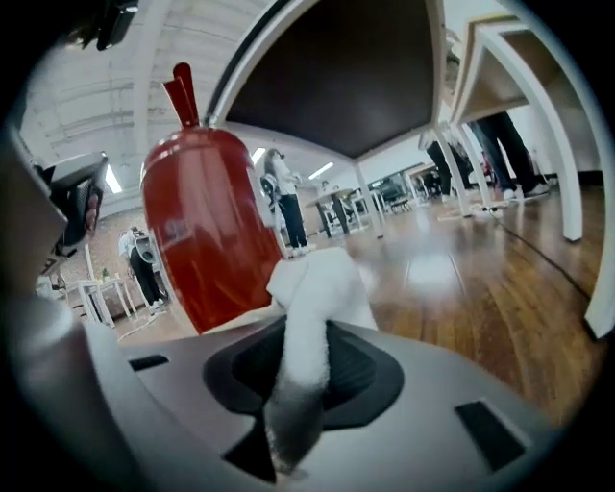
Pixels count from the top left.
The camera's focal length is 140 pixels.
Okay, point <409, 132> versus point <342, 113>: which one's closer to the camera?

point <342, 113>

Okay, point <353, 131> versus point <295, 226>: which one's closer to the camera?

point <353, 131>

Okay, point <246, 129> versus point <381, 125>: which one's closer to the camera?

point <246, 129>

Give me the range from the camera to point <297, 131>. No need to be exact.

58 cm

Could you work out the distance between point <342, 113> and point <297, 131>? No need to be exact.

22 cm

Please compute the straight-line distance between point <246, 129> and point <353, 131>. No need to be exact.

60 cm

